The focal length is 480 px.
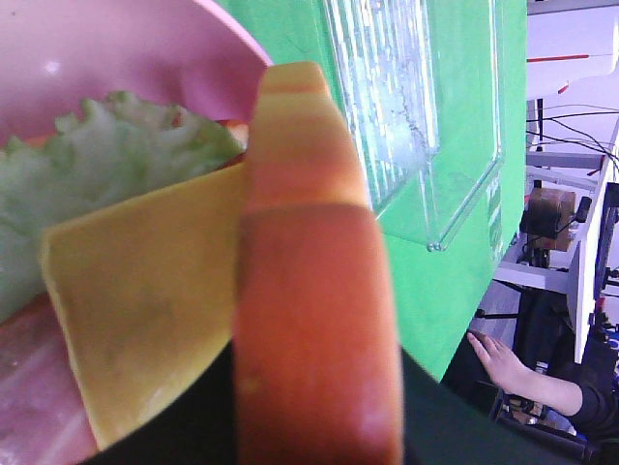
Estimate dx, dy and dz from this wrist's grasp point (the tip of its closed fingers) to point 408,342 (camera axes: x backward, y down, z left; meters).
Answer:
(-0.261, 0.073, -0.081)

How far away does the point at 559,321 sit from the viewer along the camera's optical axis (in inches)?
109.63

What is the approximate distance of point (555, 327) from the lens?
2800mm

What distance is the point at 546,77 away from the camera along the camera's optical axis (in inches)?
69.83

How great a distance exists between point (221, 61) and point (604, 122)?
3.833 meters

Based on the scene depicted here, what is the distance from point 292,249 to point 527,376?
1.121 meters

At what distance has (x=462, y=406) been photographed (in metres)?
0.074

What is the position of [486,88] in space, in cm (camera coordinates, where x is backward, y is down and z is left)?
(-33.7, -8.6, -12.5)

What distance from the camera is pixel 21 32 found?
0.118 metres

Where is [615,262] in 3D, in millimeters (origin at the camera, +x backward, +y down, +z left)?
(-2588, 272, -1653)

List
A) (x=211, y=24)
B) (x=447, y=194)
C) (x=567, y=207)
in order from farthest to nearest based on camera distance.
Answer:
(x=567, y=207), (x=447, y=194), (x=211, y=24)

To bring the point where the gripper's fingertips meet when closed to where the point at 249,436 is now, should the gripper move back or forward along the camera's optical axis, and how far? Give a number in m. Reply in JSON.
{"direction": "back", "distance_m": 0.063}

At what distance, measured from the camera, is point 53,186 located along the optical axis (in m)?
0.118

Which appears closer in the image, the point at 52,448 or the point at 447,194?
the point at 52,448

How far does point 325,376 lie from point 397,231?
23.2 centimetres

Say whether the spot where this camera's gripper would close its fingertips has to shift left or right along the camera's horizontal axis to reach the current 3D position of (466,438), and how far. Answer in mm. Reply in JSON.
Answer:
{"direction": "right", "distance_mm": 21}

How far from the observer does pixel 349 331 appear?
0.185 ft

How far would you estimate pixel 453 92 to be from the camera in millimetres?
362

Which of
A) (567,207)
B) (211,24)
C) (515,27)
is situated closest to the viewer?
(211,24)

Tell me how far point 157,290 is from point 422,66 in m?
0.257

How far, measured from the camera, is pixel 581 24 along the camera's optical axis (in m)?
1.682

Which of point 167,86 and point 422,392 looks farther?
point 167,86

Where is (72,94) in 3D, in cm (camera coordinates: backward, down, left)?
(-12.7, -3.1, 6.2)

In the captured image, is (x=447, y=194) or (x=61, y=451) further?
(x=447, y=194)

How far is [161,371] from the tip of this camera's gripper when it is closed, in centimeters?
4.9

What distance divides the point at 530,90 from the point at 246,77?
6.297ft

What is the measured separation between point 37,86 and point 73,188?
27mm
